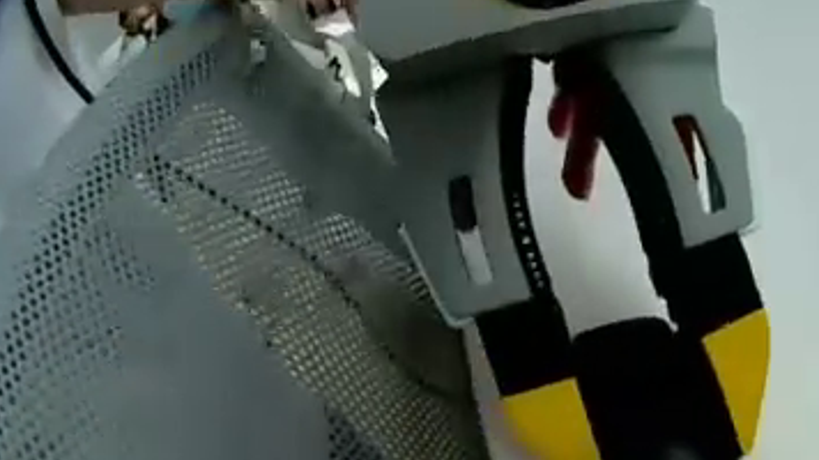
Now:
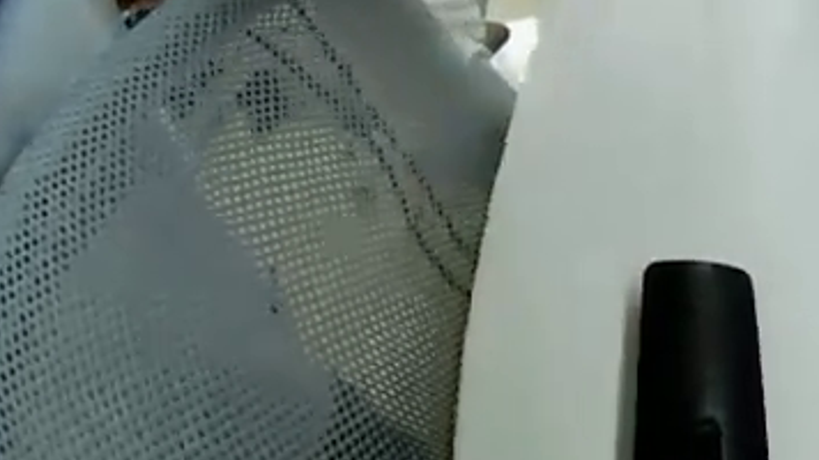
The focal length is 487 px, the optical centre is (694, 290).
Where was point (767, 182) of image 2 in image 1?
hidden
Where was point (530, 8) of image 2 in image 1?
hidden
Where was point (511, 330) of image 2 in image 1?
hidden
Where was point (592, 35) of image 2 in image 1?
hidden
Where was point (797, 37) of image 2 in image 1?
hidden
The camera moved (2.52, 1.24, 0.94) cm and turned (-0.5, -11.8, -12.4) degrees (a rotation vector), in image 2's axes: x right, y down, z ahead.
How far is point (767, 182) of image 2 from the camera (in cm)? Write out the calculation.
Match in image 1: hidden, so can't triangulate
Depth ≈ 20.9 cm
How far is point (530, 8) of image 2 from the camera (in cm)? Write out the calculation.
Match in image 1: hidden, so can't triangulate
Depth ≈ 202.4 cm
